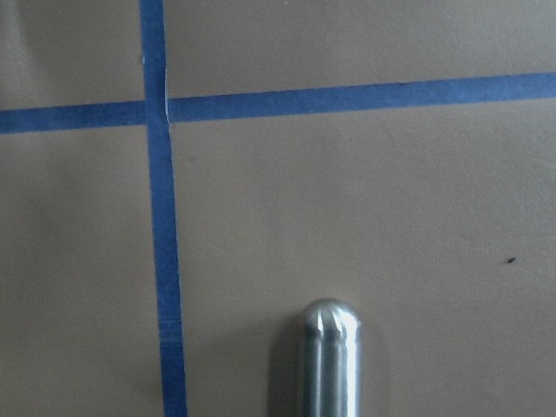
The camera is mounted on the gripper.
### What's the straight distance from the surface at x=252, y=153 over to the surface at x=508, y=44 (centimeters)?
10.8

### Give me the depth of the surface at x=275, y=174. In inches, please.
7.0

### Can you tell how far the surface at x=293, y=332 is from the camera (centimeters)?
17.8

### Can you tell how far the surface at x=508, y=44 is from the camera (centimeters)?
17.3

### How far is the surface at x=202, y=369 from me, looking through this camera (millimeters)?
180

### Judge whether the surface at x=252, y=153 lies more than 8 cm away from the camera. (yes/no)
yes

